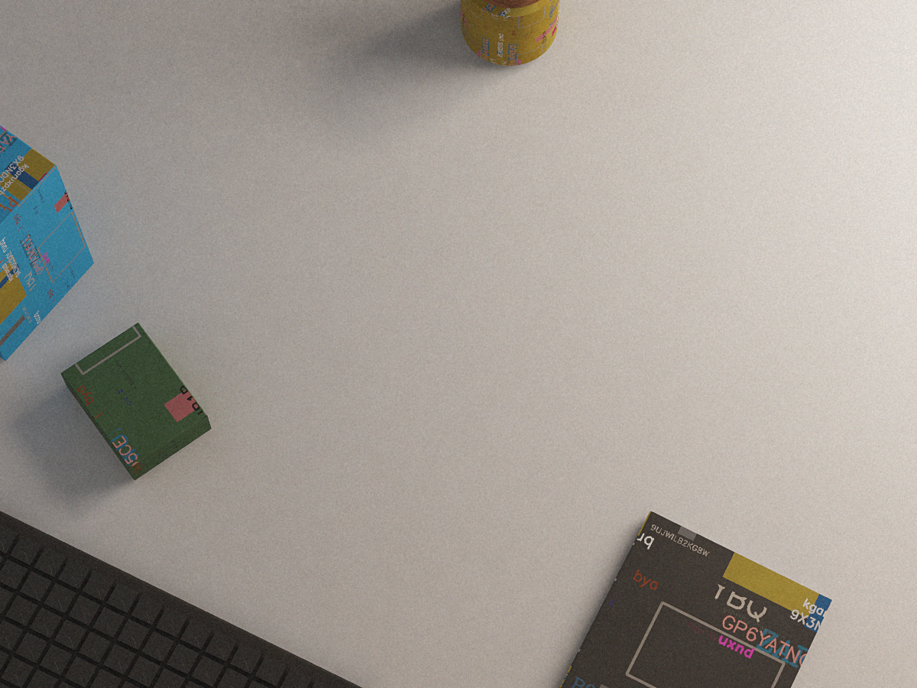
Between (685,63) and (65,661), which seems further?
(685,63)

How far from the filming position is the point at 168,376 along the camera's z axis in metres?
1.510

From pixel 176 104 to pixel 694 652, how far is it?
56.3 centimetres

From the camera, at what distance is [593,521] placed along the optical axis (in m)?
1.499

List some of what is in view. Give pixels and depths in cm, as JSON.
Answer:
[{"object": "box", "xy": [136, 400], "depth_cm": 150.3}]

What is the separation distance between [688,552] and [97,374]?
0.430m

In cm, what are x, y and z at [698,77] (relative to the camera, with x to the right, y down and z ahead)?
(18.1, -20.2, 163.1)

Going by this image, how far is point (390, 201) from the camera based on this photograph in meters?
1.592

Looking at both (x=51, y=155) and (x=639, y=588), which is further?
(x=51, y=155)

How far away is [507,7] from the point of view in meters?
1.555

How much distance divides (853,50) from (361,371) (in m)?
0.454

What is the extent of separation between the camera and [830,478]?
1511 millimetres

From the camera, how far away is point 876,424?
152.6cm

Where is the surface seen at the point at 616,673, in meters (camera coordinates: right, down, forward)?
(0.106, 0.221, 1.446)

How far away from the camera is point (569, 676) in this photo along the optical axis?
1.446 meters

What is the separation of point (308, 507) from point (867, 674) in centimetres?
40.0

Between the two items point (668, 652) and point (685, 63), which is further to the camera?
point (685, 63)

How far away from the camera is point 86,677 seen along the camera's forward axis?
4.728ft
